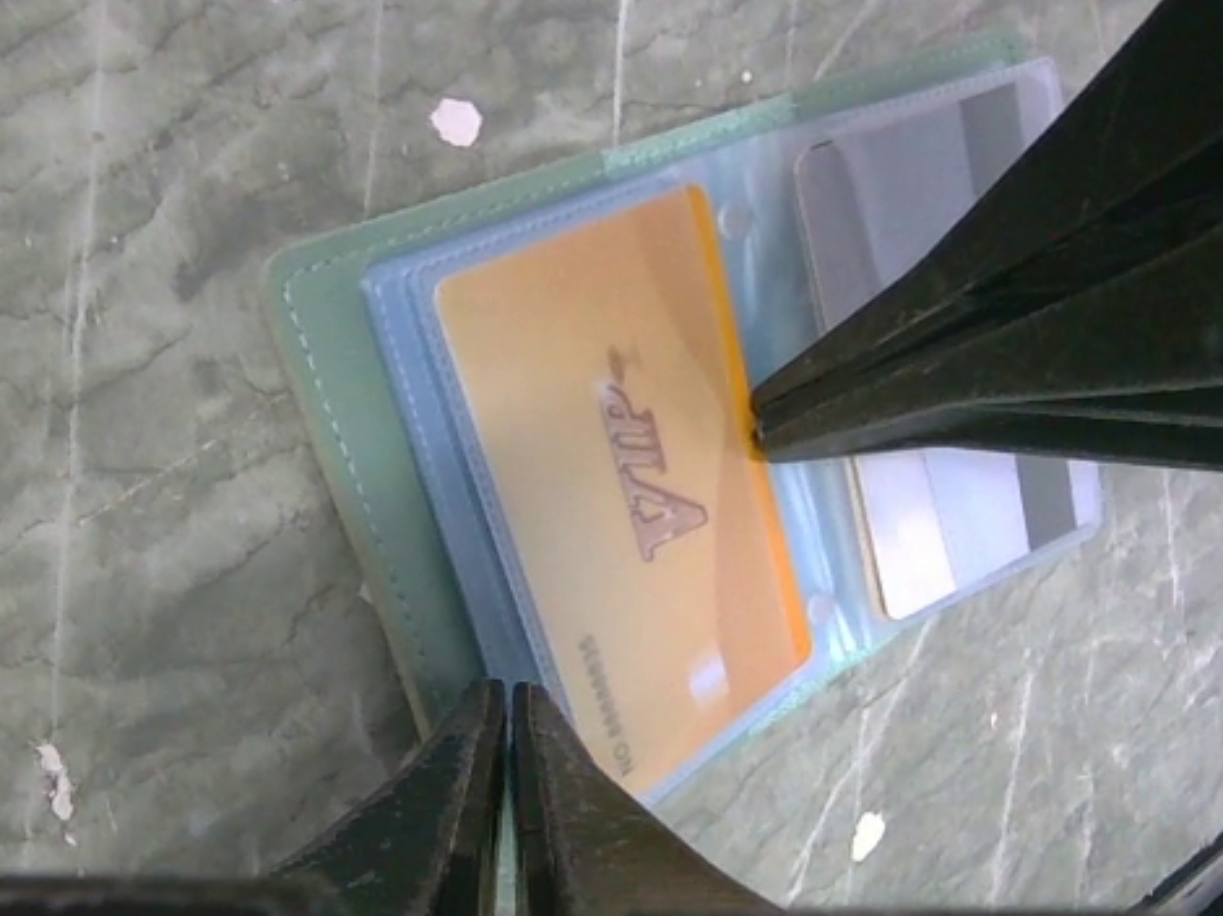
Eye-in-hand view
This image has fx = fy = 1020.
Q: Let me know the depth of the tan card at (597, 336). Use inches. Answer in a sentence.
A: Along the camera's viewing axis, the tan card at (597, 336) is 5.9 inches out.
